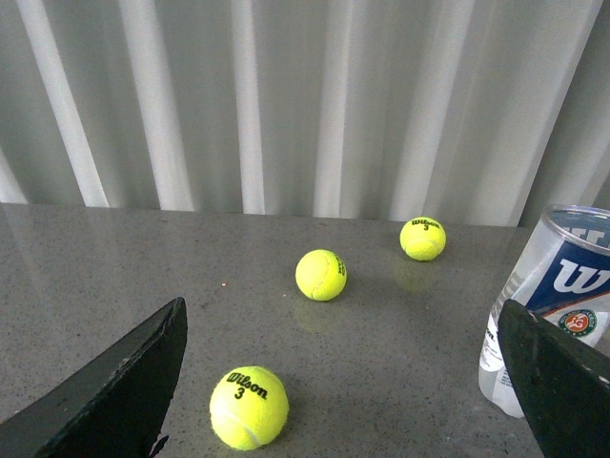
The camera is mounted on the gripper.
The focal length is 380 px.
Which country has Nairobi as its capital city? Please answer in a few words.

Kenya

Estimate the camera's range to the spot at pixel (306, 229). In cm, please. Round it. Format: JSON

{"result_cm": 68}

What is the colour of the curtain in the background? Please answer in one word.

Grey

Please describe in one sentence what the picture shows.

Three yellow tennis balls and a tilted cylindrical Wilson container are on a dark grey surface in front of a pale pleated curtain, with the dark jaws of a gripper visible at the lower edges.

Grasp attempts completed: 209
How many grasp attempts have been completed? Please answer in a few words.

209 grasp attempts

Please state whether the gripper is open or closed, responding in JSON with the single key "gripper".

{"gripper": "open"}

